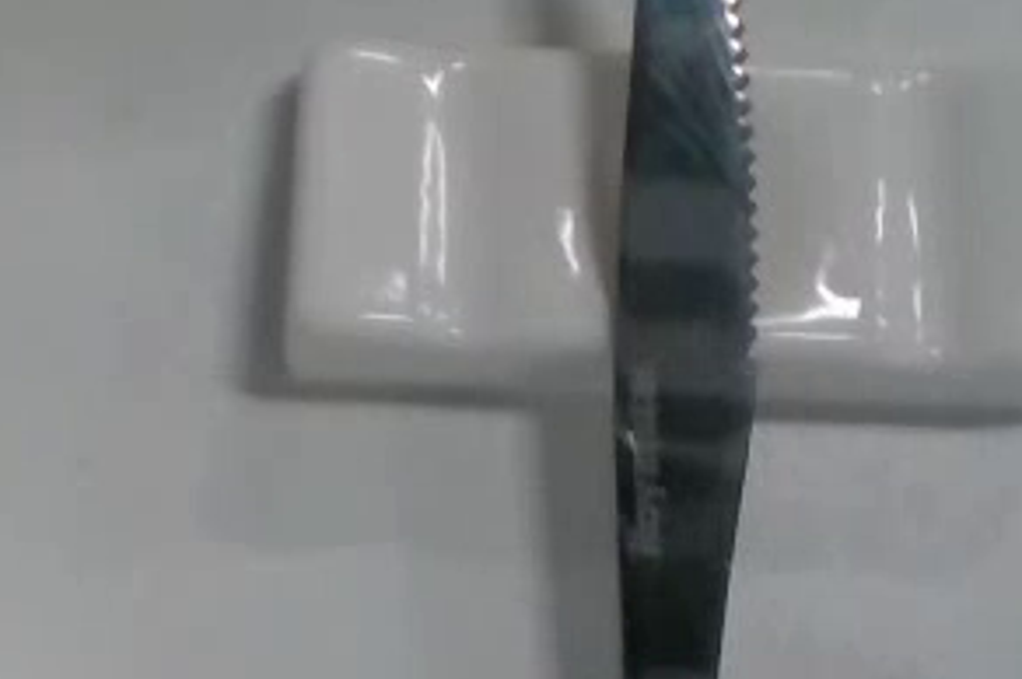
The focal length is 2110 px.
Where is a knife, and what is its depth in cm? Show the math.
Position in the image: (680, 565)
Opposite edges: (617, 523), (736, 523)
Span in pixels = 736 - 617 = 119 px
Physical span ≈ 1.4 cm
Depth = focal length * physical span / span in pixels = 2110 * 1.4 / 119 = 24.8 cm
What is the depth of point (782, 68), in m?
0.27
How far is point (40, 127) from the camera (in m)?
0.28
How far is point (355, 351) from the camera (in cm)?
26.3
